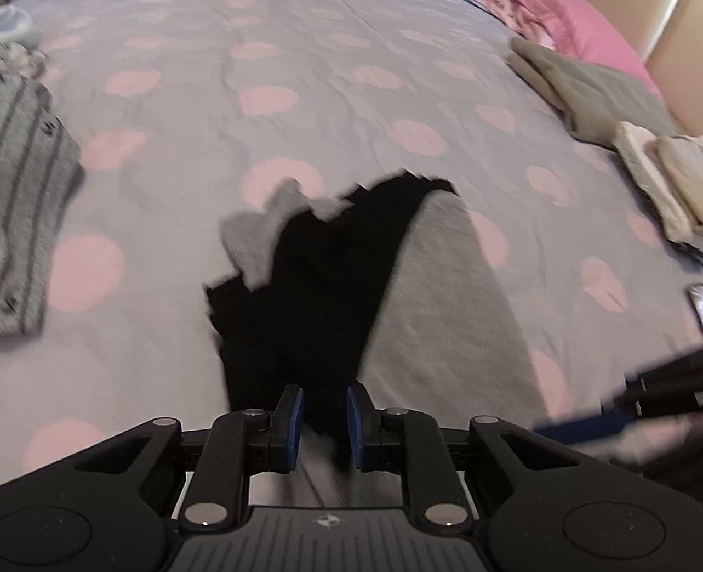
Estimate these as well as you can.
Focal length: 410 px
(1) Find the distance between the spot at pixel (307, 279) and the camera.
1. 16 inches
2. 11 inches
Solution: 2
(2) At what distance from the camera does the bed at (325, 68) appear?
1. 20 inches
2. 35 inches
3. 61 inches
Solution: 1
(3) Of the spot at pixel (135, 162) and the spot at pixel (588, 27), which sits deeper in the scene?
1. the spot at pixel (135, 162)
2. the spot at pixel (588, 27)
Solution: 2
(4) Could you estimate how far the spot at pixel (633, 213) is from the camera?
1. 19 inches
2. 32 inches
Solution: 1
(5) Please tell me the depth of the spot at pixel (327, 268) as seen from the camera.
1. 11 inches
2. 17 inches
3. 7 inches
Solution: 1
(6) what depth is the spot at pixel (73, 82) at
1. 16 inches
2. 7 inches
3. 34 inches
Solution: 1
